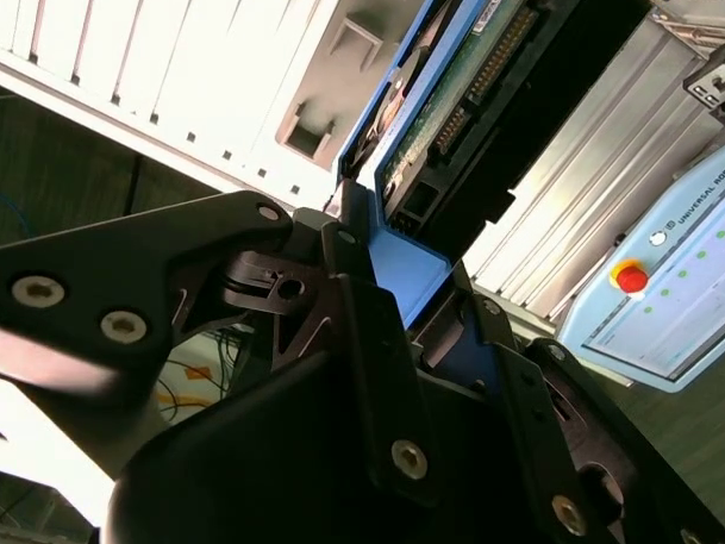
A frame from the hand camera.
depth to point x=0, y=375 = 64mm
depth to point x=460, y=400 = 92mm
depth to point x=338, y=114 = 463mm
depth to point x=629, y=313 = 556mm
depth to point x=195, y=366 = 1541mm
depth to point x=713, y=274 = 535mm
